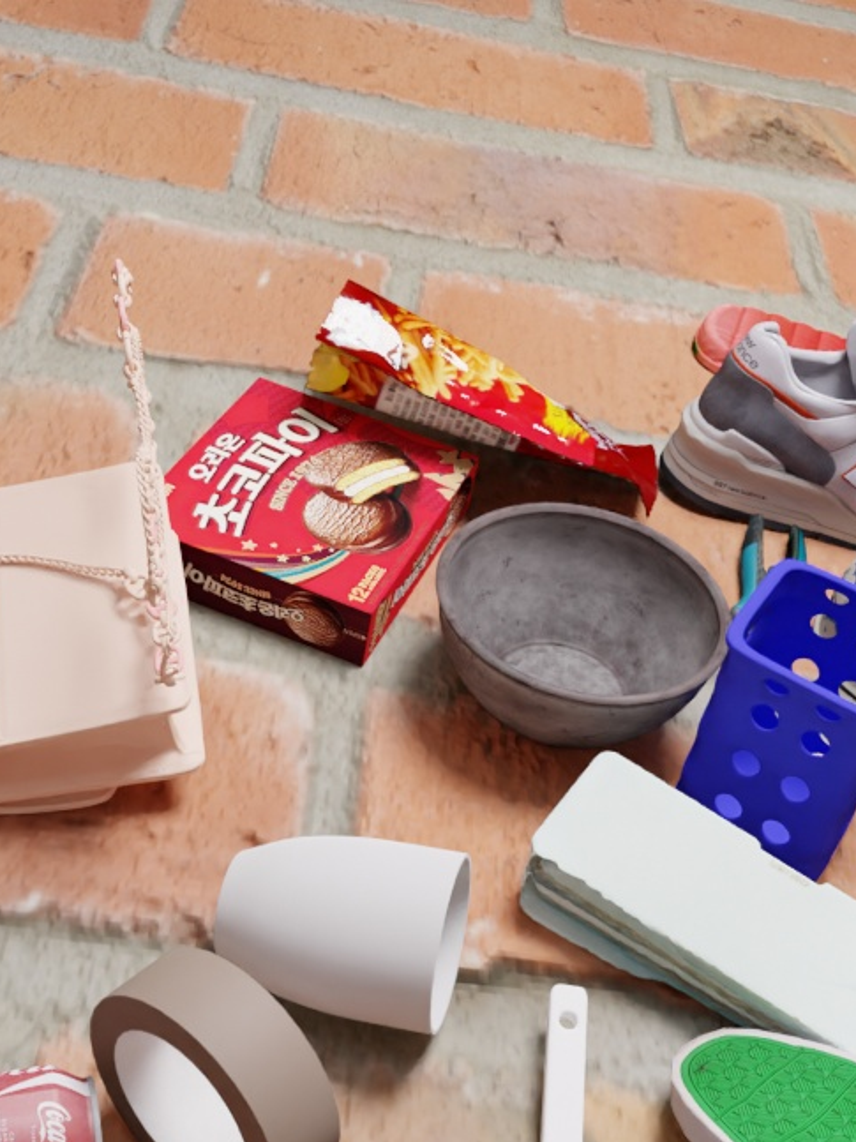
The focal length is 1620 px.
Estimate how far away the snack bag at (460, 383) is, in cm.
91.9
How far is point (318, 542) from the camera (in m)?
0.835
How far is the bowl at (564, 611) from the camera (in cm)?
79.5
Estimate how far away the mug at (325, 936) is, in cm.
65.7
